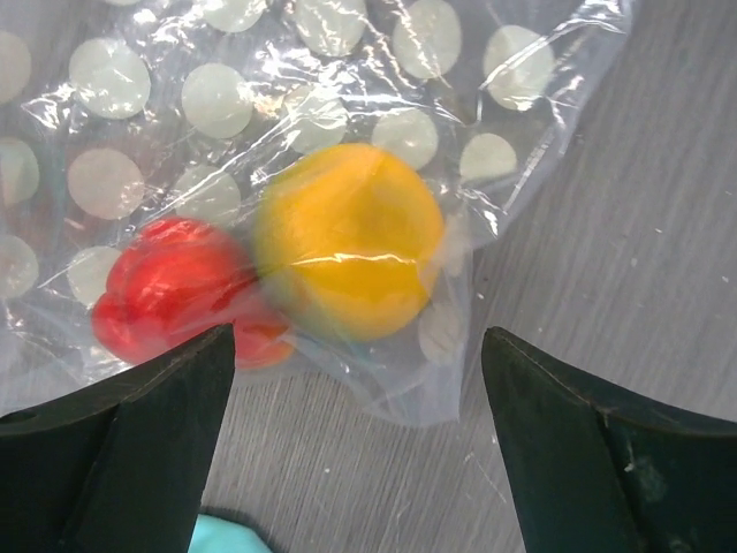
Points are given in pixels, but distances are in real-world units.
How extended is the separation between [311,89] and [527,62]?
10.5 cm

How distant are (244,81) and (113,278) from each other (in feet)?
0.325

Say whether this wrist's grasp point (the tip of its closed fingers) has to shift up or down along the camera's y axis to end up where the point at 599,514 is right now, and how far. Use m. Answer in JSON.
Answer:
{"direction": "down", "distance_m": 0.023}

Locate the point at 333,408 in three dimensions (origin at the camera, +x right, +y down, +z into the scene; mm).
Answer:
(-18, 68, 238)

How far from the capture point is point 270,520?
247 millimetres

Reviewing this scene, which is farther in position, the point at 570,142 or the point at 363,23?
the point at 570,142

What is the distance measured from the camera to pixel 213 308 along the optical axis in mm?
162

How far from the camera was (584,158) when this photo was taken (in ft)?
0.760

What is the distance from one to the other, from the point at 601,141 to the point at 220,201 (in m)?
0.192

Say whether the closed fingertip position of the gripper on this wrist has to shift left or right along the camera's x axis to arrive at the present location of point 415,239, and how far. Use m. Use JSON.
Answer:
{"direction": "right", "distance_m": 0.020}

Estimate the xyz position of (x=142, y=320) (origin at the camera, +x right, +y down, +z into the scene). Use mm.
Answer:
(-79, 15, 157)

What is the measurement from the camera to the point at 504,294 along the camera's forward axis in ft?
0.791

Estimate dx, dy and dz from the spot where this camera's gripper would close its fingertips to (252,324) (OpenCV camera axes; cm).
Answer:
(-4.1, -0.1, 2.2)

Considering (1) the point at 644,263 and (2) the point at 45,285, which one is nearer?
(2) the point at 45,285

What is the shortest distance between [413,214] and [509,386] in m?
0.078

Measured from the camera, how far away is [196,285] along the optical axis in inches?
6.24

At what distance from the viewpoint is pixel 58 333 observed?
0.201 metres

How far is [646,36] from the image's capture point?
8.78 inches

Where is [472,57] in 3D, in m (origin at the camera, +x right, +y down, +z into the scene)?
(0.049, -0.104, 0.210)

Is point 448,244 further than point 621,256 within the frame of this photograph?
No

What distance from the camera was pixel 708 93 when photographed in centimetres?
23.6

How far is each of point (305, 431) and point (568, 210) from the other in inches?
7.13

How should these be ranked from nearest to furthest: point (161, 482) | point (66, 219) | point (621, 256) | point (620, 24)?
1. point (161, 482)
2. point (66, 219)
3. point (620, 24)
4. point (621, 256)

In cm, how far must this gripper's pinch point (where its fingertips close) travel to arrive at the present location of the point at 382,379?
9.7

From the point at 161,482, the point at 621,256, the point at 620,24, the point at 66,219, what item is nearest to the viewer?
the point at 161,482

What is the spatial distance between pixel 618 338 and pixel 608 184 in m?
0.089

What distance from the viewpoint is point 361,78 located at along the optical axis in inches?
7.96
